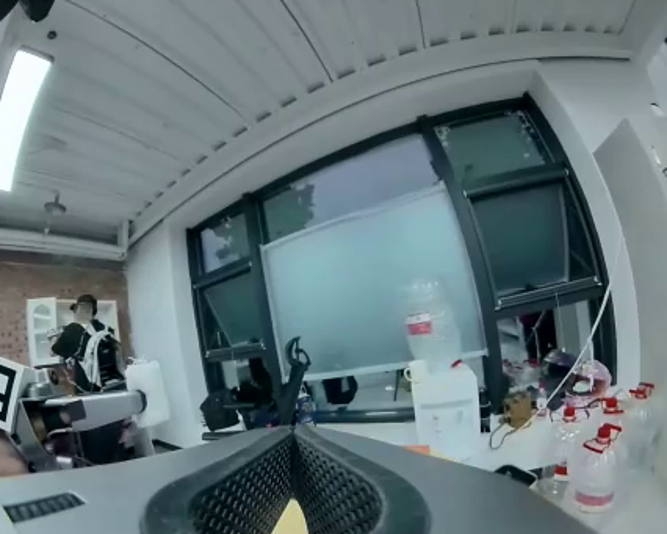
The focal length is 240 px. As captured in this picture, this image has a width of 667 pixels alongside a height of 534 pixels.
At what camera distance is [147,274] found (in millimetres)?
2268

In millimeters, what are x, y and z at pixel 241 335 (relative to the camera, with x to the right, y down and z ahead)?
(-885, 656, 2111)

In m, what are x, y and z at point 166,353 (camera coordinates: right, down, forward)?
(-1.738, 0.857, 1.996)

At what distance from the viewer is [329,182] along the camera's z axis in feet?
6.73

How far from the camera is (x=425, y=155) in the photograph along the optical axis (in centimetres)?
182.8

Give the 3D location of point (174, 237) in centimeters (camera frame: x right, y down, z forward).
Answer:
(-172.3, -38.4, 228.7)

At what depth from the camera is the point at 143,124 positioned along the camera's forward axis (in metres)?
1.39

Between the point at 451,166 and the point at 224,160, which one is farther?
the point at 224,160

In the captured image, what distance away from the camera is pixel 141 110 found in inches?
50.49

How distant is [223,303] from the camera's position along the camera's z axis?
222.5 centimetres

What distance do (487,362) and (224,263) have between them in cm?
244.1

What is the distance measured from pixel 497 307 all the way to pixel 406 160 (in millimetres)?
1276

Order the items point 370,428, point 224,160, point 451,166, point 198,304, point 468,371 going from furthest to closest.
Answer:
point 198,304 → point 224,160 → point 451,166 → point 370,428 → point 468,371

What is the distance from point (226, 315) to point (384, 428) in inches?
70.12

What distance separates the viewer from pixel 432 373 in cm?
101.7

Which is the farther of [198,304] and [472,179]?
[198,304]

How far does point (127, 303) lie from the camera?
2.37 meters

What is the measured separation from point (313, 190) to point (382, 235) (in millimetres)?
745

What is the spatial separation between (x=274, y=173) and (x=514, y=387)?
8.766ft

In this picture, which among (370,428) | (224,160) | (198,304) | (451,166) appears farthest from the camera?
(198,304)

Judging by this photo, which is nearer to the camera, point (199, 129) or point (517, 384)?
point (517, 384)

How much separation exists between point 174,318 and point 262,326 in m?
0.99

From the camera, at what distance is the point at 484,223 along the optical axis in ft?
5.17
